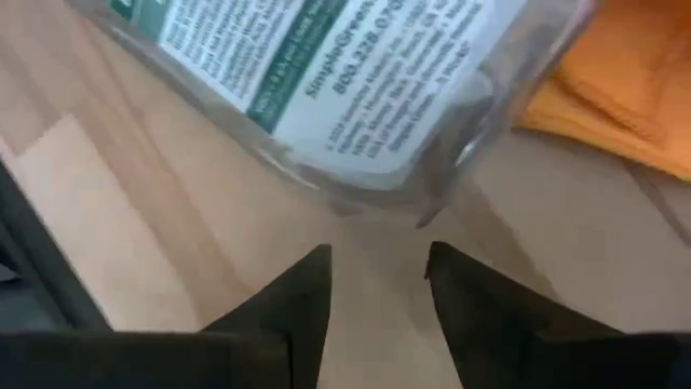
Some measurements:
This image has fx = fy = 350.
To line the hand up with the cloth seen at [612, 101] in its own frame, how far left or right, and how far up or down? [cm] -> Shift 7.1 centimeters right and 4.6 centimeters up.
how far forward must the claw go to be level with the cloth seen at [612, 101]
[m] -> About 0.015 meters along the axis.
